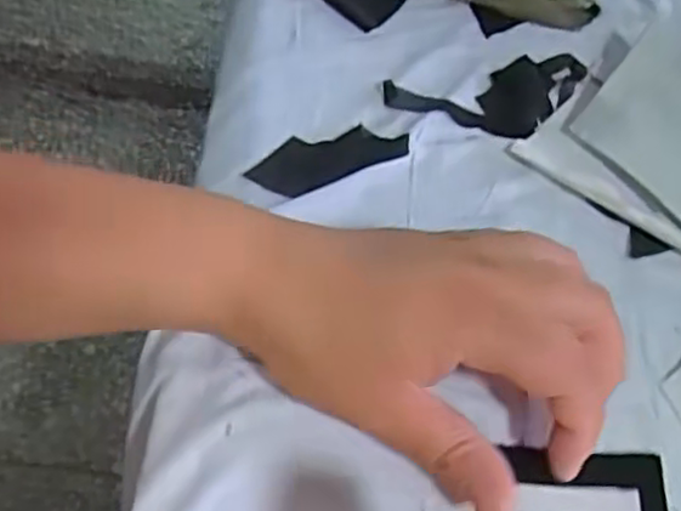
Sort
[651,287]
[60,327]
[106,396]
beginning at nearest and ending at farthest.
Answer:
[60,327] < [651,287] < [106,396]

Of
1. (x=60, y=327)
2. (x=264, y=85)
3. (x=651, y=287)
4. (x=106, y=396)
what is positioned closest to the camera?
(x=60, y=327)

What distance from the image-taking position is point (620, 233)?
335 millimetres

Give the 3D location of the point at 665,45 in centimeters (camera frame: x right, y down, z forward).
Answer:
(14.6, -9.4, 36.1)

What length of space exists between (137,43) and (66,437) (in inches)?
30.76

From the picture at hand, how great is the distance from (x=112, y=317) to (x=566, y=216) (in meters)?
0.19

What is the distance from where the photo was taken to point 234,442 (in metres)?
0.28

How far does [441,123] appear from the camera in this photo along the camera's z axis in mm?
358

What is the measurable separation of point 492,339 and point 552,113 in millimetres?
151

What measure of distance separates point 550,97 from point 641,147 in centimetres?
4.9

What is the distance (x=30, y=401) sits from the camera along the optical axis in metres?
1.13

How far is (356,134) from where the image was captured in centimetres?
34.9

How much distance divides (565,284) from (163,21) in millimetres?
1452

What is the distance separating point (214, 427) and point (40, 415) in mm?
931

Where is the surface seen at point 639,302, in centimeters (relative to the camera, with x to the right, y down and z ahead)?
(12.1, 1.9, 32.3)

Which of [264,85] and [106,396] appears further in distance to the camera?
[106,396]

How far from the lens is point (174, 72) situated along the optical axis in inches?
60.34

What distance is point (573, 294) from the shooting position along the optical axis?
10.43 inches

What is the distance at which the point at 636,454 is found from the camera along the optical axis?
292 millimetres

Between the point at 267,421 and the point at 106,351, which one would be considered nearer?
the point at 267,421

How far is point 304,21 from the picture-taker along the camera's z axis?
0.39 metres

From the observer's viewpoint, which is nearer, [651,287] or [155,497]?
[155,497]

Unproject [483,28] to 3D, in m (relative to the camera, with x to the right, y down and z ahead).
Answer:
(0.068, -0.108, 0.390)
